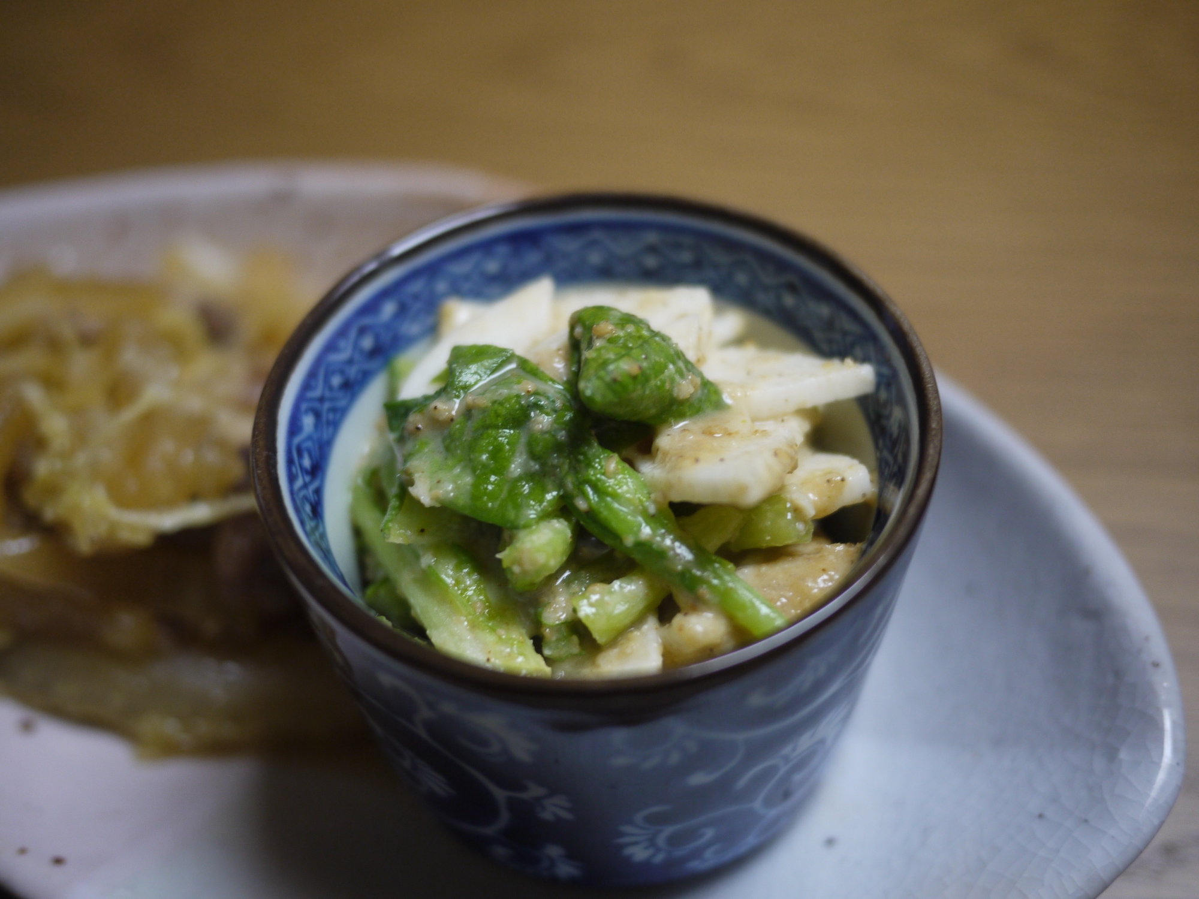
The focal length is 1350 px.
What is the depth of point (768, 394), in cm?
16.3
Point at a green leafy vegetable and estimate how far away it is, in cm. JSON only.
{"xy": [657, 536], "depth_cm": 14.8}
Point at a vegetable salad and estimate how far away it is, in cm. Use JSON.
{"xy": [603, 483], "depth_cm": 15.0}
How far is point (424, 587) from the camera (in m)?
0.155
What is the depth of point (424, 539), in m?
0.155
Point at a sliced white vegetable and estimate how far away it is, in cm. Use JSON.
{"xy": [723, 458], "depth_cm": 14.7}
